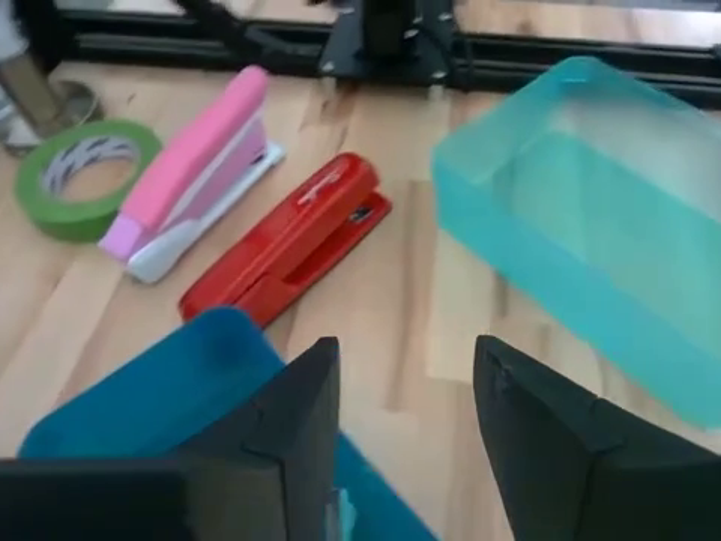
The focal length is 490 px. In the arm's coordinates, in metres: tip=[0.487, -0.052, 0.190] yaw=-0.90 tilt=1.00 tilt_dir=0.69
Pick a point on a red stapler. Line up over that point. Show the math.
Red stapler: at (289, 239)
Spot straight below the gripper: (394, 491)
Offset right in the picture ≈ -0.063 m
Offset up in the picture ≈ 0.155 m
Picture right, in the arm's axes = (cos(yaw), sin(yaw)) = (cos(-0.90), sin(-0.90)) = (0.622, -0.783)
Picture up, in the arm's axes = (-sin(yaw), cos(yaw)) = (0.783, 0.622)
Move = offset right * picture right + offset up * picture up = -0.063 * (0.622, -0.783) + 0.155 * (0.783, 0.622) = (0.082, 0.146) m
New position = tip + move = (0.487, -0.052) + (0.082, 0.146) = (0.569, 0.094) m
Distance to move = sqrt(0.082^2 + 0.146^2) = 0.167 m
Lined up before the move (within 0.02 m)? 0.167 >= 0.02, so no
